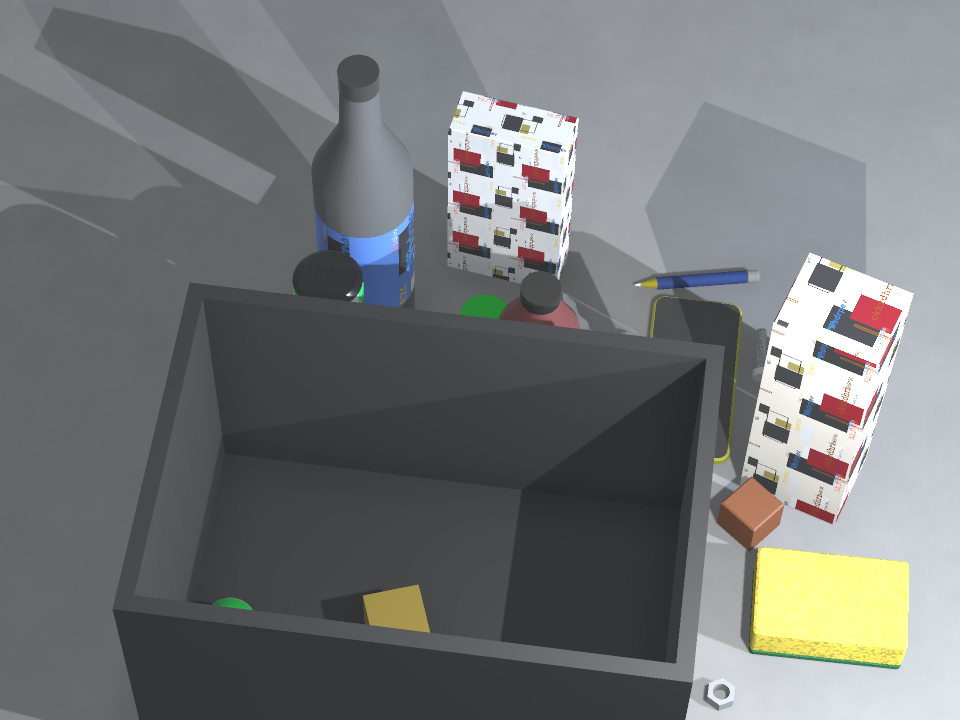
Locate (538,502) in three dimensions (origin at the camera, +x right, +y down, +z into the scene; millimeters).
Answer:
(45, 110, 1926)

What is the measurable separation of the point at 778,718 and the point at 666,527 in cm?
17.5

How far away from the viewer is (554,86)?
7.051ft

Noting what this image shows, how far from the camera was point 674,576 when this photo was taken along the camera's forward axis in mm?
1881

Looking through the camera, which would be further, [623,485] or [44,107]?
[44,107]

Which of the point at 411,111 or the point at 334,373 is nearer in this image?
the point at 334,373

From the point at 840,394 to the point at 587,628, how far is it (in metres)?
0.265

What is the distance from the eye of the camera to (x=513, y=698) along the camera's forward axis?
166.5 cm

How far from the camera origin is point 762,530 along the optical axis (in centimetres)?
189.6

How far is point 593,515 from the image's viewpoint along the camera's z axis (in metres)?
1.921

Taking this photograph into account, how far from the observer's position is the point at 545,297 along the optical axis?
5.967 ft

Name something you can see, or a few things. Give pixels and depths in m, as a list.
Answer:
- nut (724, 687): 1.842 m
- sponge (829, 608): 1.845 m

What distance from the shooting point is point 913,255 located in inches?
81.09

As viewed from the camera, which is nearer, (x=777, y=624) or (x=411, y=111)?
(x=777, y=624)

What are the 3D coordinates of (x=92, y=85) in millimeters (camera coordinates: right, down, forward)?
(-332, -235, 2142)

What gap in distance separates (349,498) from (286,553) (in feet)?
0.220

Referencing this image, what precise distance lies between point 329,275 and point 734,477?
35.4 cm

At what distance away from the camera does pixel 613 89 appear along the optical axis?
2.148m
